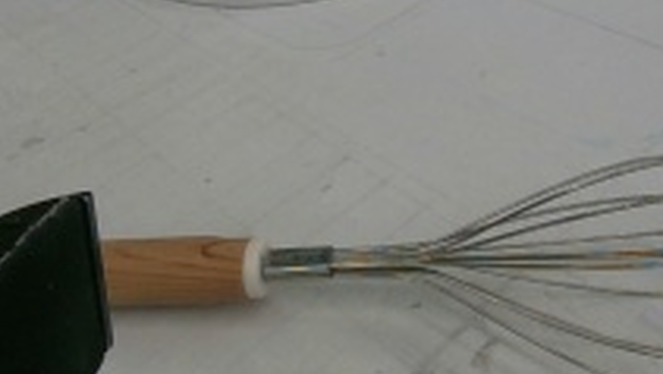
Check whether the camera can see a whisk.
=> Yes.
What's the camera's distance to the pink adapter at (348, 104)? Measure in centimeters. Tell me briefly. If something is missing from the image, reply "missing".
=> missing
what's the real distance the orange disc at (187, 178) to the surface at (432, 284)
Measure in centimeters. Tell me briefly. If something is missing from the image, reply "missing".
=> missing
